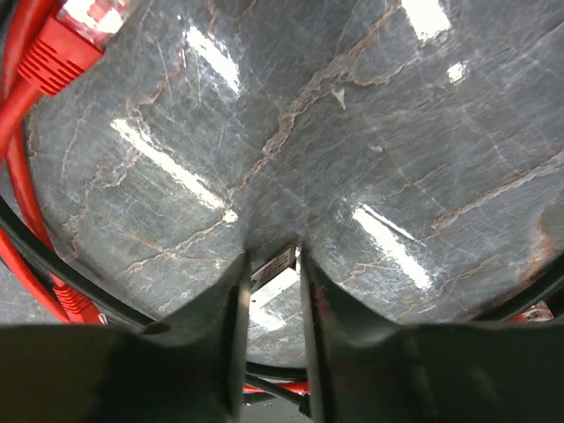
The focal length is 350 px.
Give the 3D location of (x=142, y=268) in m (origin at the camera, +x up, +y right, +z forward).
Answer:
(-0.027, -0.067, 0.166)

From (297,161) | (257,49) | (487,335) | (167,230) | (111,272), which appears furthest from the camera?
(111,272)

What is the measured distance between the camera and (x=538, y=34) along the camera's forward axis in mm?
86

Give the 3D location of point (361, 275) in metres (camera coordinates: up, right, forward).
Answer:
(-0.028, 0.037, 0.156)

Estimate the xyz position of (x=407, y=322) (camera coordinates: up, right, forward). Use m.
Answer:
(-0.058, 0.066, 0.179)

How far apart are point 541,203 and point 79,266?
20.0cm

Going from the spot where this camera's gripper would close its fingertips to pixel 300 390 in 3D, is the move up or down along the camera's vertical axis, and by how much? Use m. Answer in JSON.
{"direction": "down", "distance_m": 0.094}

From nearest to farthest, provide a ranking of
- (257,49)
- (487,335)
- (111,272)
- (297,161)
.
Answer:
(487,335) → (257,49) → (297,161) → (111,272)

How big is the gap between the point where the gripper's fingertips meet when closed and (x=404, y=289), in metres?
0.063

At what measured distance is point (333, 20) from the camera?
88 mm

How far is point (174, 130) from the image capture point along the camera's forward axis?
0.113m

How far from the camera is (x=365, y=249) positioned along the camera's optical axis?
0.472 feet

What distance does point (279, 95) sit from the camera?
0.335ft

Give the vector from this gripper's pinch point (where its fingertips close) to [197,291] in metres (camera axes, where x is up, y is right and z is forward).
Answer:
(-0.020, -0.040, 0.026)

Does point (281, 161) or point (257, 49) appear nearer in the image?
point (257, 49)

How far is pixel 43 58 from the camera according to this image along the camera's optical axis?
9.0 cm

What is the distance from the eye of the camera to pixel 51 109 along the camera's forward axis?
0.366 feet

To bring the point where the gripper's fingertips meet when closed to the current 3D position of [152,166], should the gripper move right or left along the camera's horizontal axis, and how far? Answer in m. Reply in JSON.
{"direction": "left", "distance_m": 0.044}

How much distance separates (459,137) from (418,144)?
0.040 ft

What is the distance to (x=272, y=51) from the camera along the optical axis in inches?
3.70

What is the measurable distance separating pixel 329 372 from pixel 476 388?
37 millimetres

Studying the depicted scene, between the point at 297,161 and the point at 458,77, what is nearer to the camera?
the point at 458,77

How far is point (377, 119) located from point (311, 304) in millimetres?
58

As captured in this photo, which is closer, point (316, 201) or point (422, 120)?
point (422, 120)

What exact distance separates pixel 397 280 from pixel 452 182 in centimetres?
5.7

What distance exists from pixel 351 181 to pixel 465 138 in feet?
0.124

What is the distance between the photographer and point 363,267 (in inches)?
5.97
